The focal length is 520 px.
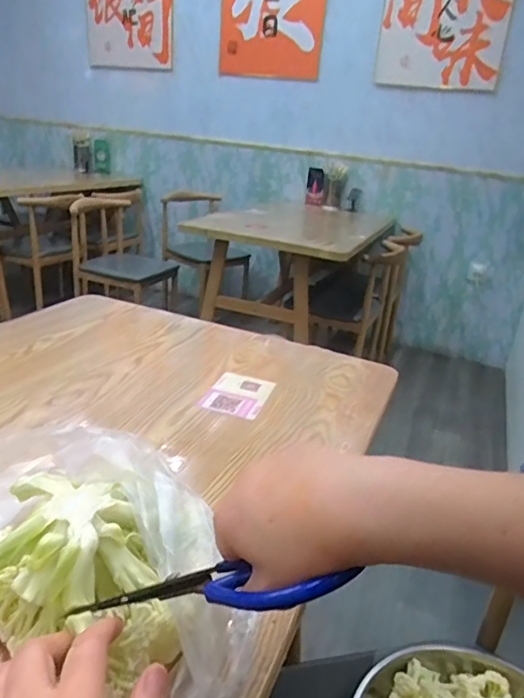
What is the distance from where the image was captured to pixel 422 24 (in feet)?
7.985

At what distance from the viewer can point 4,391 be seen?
76.7cm

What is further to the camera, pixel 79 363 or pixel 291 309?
pixel 291 309

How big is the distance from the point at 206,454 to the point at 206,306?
1.663m

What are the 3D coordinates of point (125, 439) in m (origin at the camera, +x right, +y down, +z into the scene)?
(-0.122, 0.081, 0.466)

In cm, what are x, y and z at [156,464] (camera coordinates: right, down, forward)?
(-9.1, 10.0, 45.1)

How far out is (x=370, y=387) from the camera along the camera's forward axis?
862 millimetres

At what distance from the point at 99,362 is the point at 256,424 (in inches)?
12.05

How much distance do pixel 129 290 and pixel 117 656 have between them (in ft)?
7.689

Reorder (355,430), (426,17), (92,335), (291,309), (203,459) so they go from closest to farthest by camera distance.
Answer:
1. (203,459)
2. (355,430)
3. (92,335)
4. (291,309)
5. (426,17)

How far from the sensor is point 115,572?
0.376m

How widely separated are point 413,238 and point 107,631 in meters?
2.704

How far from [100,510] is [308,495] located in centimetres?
18.9

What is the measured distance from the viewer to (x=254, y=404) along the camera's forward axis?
2.581 ft

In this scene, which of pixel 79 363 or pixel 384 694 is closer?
pixel 384 694

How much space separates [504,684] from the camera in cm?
67.9

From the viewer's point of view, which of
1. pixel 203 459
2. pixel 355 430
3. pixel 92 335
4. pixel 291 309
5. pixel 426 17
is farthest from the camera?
pixel 426 17

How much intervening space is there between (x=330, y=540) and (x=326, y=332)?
259.4 cm

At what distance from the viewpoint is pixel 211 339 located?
1.003m

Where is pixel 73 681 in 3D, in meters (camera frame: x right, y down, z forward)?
(-0.094, 0.166, 0.261)

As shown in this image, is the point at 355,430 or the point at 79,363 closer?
the point at 355,430

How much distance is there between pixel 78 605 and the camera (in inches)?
13.37

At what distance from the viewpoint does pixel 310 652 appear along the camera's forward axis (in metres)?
1.031
